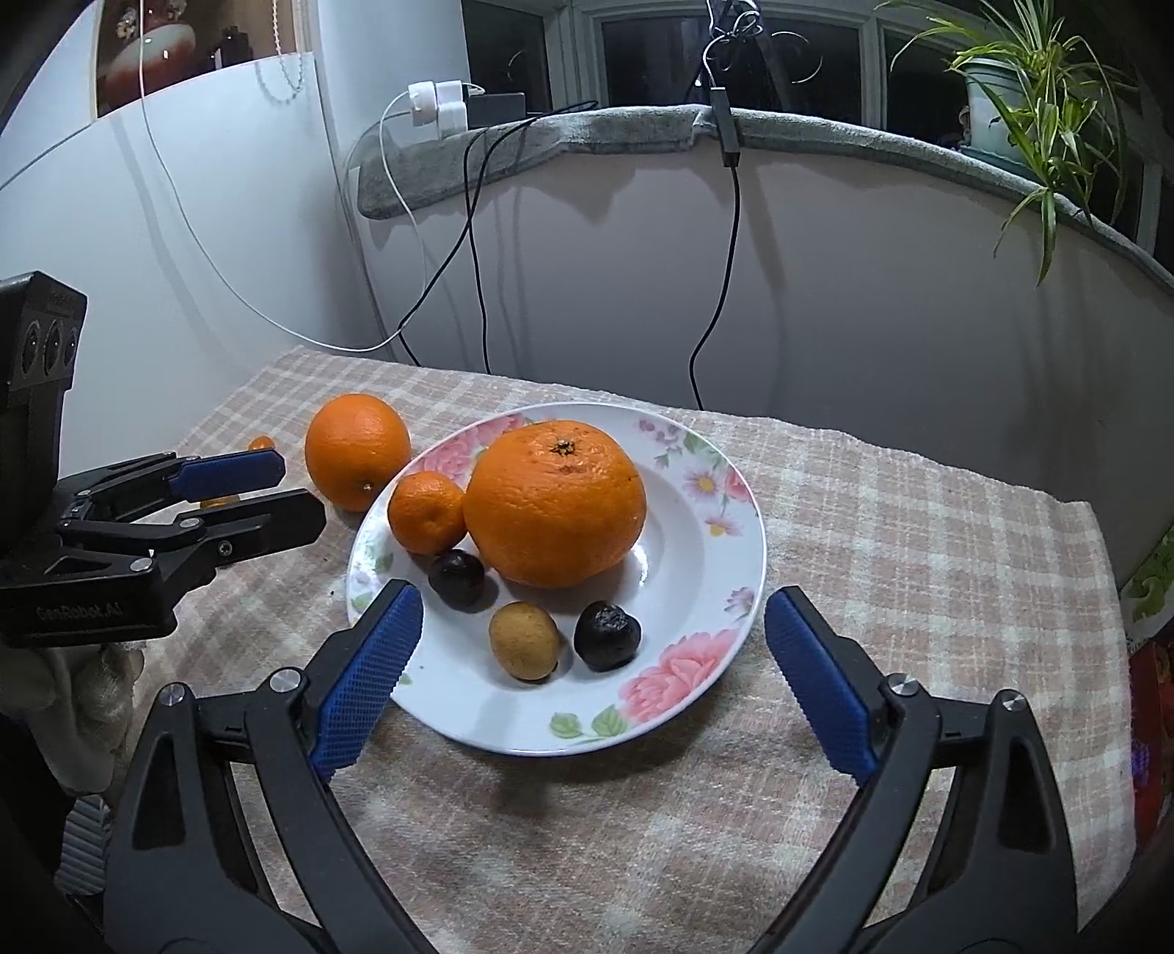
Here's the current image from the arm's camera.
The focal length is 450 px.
Is this statement false or true: the big orange @ column 556, row 508 is smaller than the dark wrinkled fruit @ column 605, row 630 in real life?
[1] false
[2] true
[1] false
With only a small cloth at hand, which would be easier to cover completely, the big orange @ column 556, row 508 or the dark wrinkled fruit @ column 605, row 630?
[1] the dark wrinkled fruit
[2] the big orange
[1] the dark wrinkled fruit
